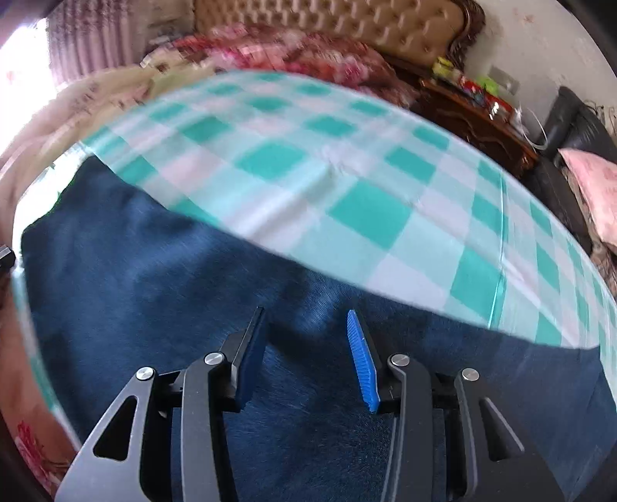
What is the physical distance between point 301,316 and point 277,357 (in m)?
0.028

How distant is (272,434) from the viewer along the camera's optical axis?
10.0 cm

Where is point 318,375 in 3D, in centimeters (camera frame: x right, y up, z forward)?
(0.5, -6.6, 12.0)

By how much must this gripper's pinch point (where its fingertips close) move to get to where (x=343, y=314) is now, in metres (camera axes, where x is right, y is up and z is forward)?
(0.019, 0.001, 0.011)

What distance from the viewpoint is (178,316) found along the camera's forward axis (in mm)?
132

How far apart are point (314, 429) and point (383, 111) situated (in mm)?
437

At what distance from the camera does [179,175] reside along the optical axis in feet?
0.690

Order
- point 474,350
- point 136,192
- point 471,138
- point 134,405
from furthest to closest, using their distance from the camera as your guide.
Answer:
point 471,138
point 136,192
point 474,350
point 134,405

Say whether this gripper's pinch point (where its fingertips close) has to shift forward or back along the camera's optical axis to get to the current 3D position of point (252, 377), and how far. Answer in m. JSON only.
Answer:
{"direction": "back", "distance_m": 0.048}

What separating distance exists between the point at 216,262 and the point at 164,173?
0.473 feet

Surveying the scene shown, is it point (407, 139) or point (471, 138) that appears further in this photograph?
point (471, 138)

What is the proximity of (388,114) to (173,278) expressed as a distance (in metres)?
0.393

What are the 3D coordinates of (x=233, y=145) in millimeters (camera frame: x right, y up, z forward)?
(-89, 128, 246)

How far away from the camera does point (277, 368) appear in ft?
0.396

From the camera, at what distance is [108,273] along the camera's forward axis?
5.52 inches

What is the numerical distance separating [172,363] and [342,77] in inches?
35.72

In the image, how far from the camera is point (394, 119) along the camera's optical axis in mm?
328

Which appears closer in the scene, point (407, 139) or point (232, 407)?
point (232, 407)

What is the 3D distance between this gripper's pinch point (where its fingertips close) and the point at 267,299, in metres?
0.032

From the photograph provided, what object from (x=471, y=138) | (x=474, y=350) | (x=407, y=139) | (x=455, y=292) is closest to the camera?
(x=474, y=350)

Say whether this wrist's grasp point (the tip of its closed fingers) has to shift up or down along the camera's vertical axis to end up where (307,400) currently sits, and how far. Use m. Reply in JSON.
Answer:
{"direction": "down", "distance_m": 0.042}

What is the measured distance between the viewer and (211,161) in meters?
0.226

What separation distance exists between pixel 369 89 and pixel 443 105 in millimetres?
299

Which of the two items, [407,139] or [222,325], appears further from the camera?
[407,139]

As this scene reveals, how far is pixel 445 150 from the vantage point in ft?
0.965

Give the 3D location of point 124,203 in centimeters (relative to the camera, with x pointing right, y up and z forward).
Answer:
(-18.5, 5.2, 18.0)

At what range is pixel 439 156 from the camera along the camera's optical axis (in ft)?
0.913
